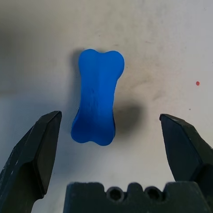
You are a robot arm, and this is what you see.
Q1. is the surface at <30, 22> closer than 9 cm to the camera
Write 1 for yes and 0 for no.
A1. 0

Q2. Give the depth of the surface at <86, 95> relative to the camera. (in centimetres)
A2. 12.8 cm.

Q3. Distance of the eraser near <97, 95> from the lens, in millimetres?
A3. 128 mm.

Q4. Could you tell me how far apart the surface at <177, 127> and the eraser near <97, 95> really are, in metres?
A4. 0.057 m.

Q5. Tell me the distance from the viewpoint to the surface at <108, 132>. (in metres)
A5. 0.129 m.

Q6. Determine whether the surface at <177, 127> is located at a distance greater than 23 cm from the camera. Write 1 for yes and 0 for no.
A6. 0

